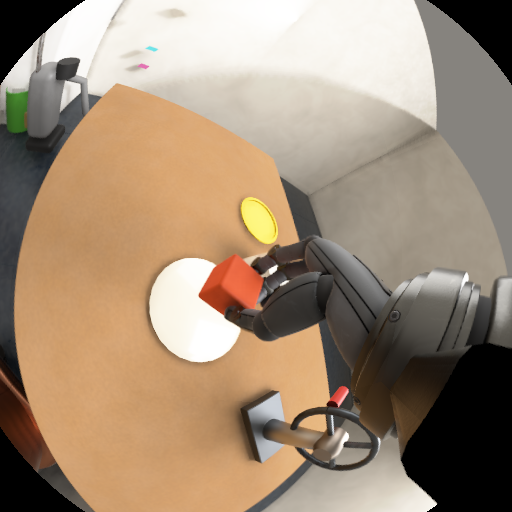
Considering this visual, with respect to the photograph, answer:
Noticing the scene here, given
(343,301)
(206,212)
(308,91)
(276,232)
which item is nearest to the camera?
(343,301)

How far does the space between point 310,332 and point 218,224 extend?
337mm

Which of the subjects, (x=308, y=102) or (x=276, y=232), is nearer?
(x=276, y=232)

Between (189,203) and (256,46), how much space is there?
1590 mm

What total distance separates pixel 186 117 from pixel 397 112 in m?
2.55

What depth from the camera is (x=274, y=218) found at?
46.9cm

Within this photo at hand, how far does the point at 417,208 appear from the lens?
1766mm

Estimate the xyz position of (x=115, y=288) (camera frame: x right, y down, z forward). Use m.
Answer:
(-0.166, 0.038, 0.173)

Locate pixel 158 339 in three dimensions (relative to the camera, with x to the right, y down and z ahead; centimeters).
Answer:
(-12.0, 10.2, 19.0)

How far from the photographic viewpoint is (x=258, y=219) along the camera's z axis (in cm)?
42.1

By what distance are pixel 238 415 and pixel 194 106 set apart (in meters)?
1.97

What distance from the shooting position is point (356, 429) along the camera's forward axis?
1.36 m

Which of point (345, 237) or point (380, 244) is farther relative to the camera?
point (345, 237)

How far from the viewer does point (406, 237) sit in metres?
1.88

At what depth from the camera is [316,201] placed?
9.574ft

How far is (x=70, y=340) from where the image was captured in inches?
4.36

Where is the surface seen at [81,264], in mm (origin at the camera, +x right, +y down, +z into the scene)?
(-202, 10, 147)

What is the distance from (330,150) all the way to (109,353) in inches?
105.06

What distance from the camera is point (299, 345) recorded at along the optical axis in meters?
0.38

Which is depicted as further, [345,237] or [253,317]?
[345,237]

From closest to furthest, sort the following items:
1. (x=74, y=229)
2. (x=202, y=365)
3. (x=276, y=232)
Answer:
(x=74, y=229) → (x=202, y=365) → (x=276, y=232)

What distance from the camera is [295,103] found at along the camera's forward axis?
135.5cm

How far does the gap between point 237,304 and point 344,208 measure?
9.486ft
